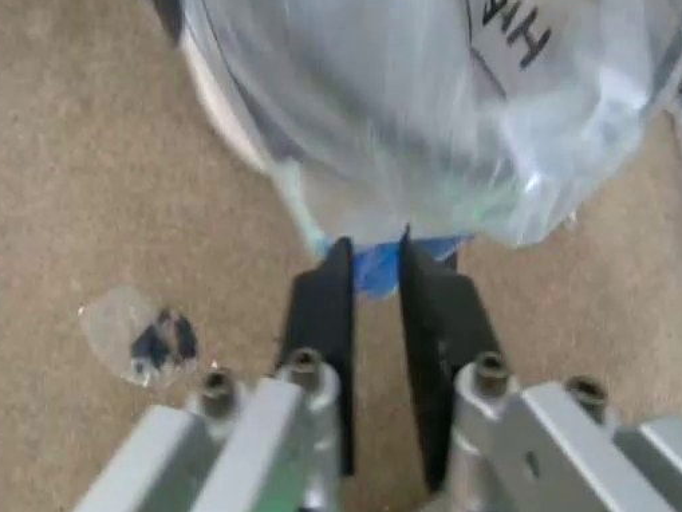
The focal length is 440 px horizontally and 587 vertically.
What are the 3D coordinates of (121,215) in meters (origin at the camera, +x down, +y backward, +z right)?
(-0.034, -0.482, -0.243)

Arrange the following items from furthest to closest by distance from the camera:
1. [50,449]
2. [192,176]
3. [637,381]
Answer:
[637,381] > [192,176] > [50,449]

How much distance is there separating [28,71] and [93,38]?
0.239ft

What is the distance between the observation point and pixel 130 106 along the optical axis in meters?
0.507

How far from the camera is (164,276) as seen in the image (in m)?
0.482

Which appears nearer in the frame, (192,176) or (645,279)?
(192,176)

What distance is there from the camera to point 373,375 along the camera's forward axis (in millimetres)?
522

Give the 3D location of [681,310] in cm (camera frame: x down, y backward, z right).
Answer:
(6.3, -66.4, 52.7)

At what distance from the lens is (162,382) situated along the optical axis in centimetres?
46.2

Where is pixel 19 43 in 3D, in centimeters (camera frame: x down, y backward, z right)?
(-17.7, -48.4, -35.7)

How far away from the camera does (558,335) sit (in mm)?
597

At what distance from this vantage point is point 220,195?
516 mm

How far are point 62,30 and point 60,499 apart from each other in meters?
0.383

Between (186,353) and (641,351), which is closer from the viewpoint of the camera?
(186,353)

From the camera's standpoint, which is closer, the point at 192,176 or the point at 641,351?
the point at 192,176

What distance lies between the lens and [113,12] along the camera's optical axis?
0.519 metres

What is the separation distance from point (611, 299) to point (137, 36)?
27.40 inches

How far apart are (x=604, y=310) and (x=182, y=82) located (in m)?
0.622

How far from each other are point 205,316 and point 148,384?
7.8cm

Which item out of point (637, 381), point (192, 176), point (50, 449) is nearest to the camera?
point (50, 449)

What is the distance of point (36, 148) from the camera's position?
0.471 metres

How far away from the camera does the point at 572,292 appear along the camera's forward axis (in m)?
0.616

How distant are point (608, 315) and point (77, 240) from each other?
696 mm
